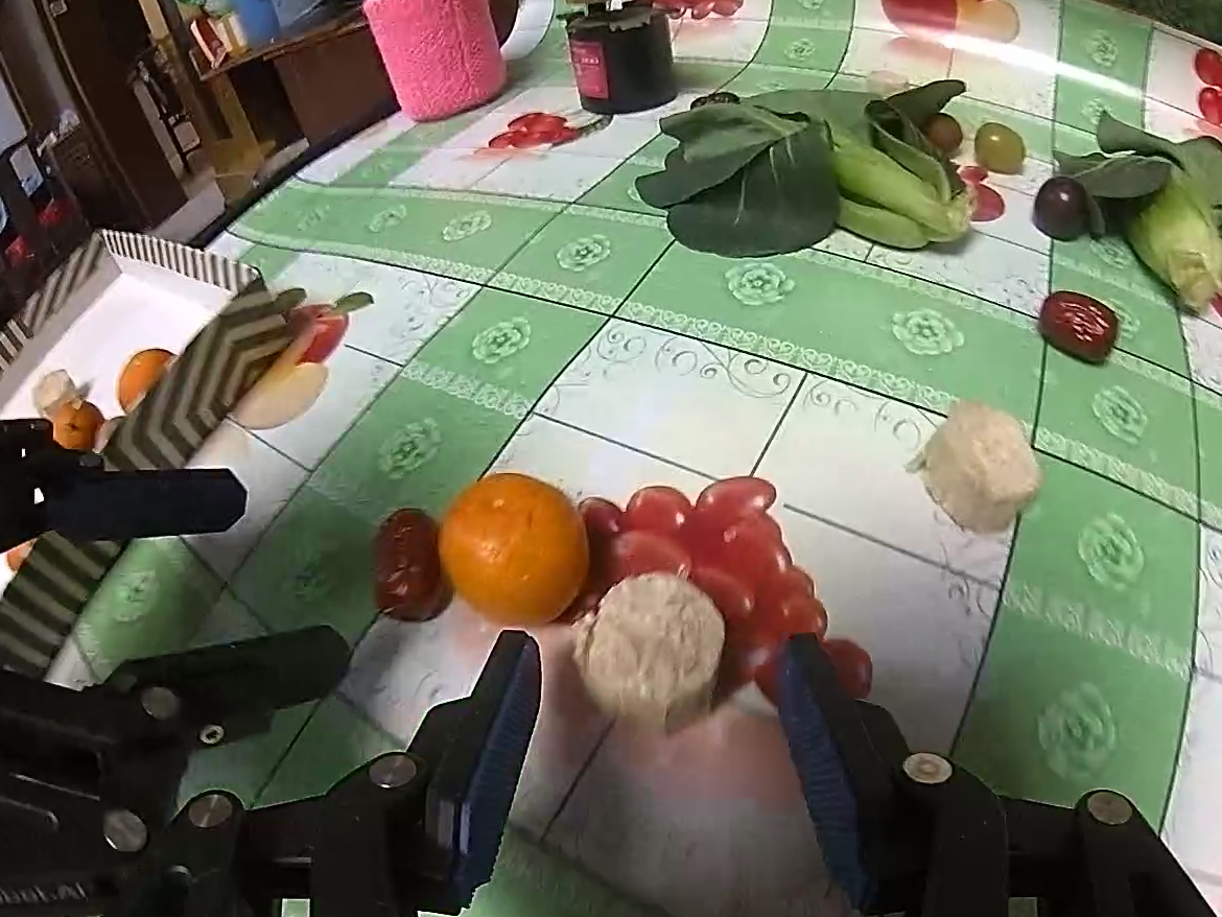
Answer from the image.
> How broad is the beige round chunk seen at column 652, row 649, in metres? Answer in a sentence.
A grasp on the beige round chunk seen at column 652, row 649 requires a jaw opening of about 0.028 metres.
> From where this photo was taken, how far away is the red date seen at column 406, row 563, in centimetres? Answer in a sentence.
The red date seen at column 406, row 563 sits 14.3 centimetres from the camera.
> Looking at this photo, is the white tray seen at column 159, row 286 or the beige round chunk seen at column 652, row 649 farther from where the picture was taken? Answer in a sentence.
Looking at the white tray seen at column 159, row 286 and the beige round chunk seen at column 652, row 649, the one further back is the white tray.
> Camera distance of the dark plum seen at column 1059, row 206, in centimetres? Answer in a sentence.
From the viewpoint of this photo, the dark plum seen at column 1059, row 206 is 20.1 centimetres away.
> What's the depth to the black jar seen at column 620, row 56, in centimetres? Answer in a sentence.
The range from the camera to the black jar seen at column 620, row 56 is 28.8 centimetres.
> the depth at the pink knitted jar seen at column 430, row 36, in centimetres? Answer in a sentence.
Measured from the camera, the pink knitted jar seen at column 430, row 36 is 30.9 centimetres away.
